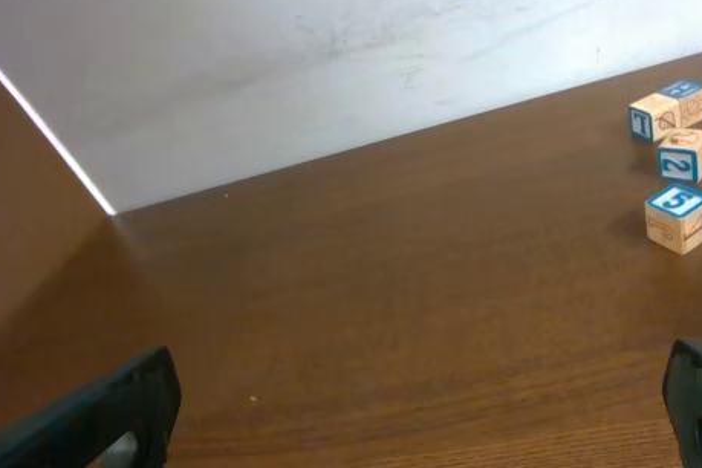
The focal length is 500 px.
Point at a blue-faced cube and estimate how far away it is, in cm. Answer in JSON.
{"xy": [679, 207], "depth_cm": 31.8}
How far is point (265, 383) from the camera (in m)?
0.342
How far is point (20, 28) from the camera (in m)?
0.589
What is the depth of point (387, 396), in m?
0.302
